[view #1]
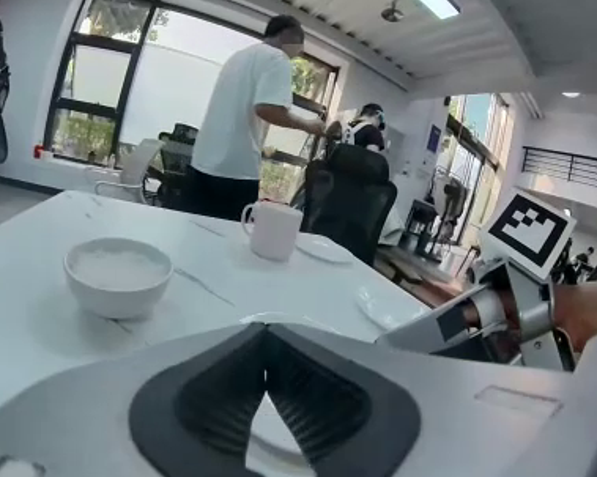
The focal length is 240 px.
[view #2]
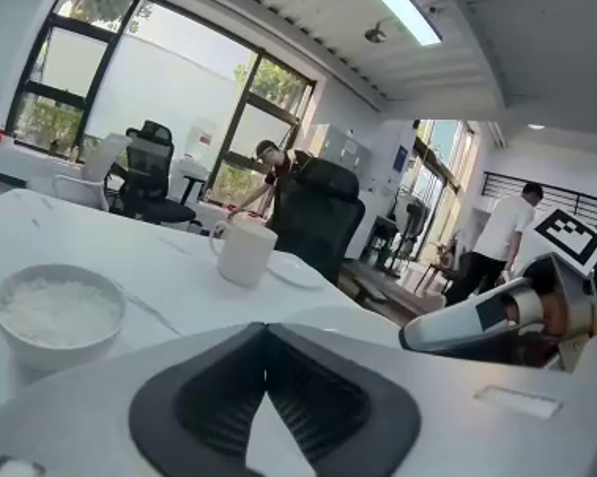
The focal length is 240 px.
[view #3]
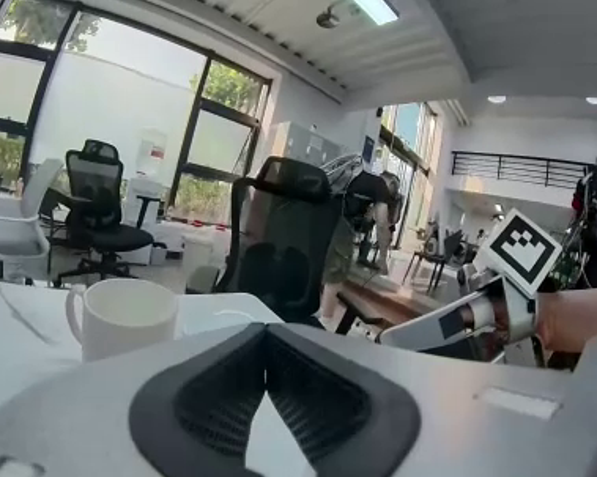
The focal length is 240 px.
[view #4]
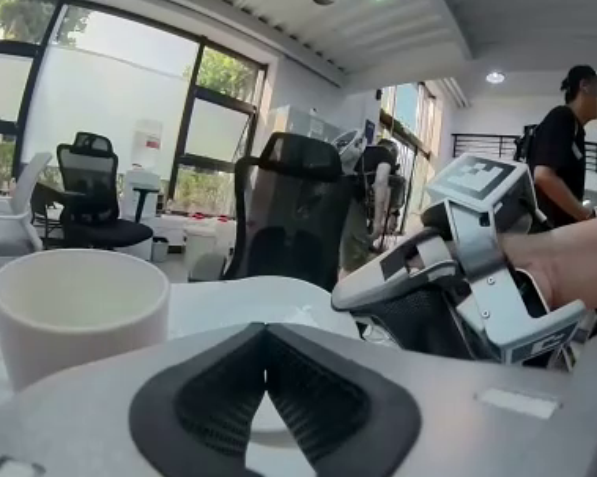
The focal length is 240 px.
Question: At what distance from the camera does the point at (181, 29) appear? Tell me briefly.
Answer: Approximately 1.90 metres.

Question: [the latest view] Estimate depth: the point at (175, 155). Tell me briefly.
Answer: About 2.31 metres from the camera.

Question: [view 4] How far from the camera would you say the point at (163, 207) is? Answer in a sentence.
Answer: The camera is 2.28 metres from the point at (163, 207).

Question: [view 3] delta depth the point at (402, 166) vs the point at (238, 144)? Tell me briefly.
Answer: Approximately 2.10 metres.

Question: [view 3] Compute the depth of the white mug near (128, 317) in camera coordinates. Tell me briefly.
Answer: Close to 0.15 metres.

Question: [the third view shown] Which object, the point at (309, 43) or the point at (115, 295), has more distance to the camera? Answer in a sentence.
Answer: My answer is the point at (309, 43).

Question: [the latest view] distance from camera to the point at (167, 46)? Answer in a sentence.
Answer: The depth is 1.90 metres.

